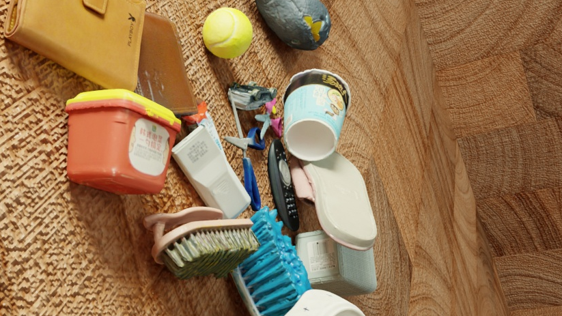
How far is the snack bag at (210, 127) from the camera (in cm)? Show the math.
Edges: (203, 100), (224, 153)
Physical size parallel to the image plane ≈ 6.8 cm
Size in the image = sqrt((224 - 203)^2 + (153 - 100)^2) = 57 px
Focal length ≈ 630 px
Depth = focal length * physical size / size in the image = 630 * 6.8 / 57 = 75.2 cm
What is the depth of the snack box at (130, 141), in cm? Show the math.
Edges: (68, 129), (180, 129)
Physical size parallel to the image plane ≈ 10.0 cm
Size in the image = 180 - 68 = 112 px
Depth = focal length * physical size / size in the image = 630 * 10.0 / 112 = 56.2 cm
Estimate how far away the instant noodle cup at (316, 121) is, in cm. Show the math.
Edges: (316, 68), (316, 161)
Physical size parallel to the image plane ≈ 14.2 cm
Size in the image = 161 - 68 = 93 px
Depth = focal length * physical size / size in the image = 630 * 14.2 / 93 = 96.2 cm
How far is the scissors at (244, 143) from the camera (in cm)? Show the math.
Edges: (231, 90), (255, 211)
Physical size parallel to the image plane ≈ 16.2 cm
Size in the image = sqrt((255 - 231)^2 + (211 - 90)^2) = 123 px
Depth = focal length * physical size / size in the image = 630 * 16.2 / 123 = 83.0 cm
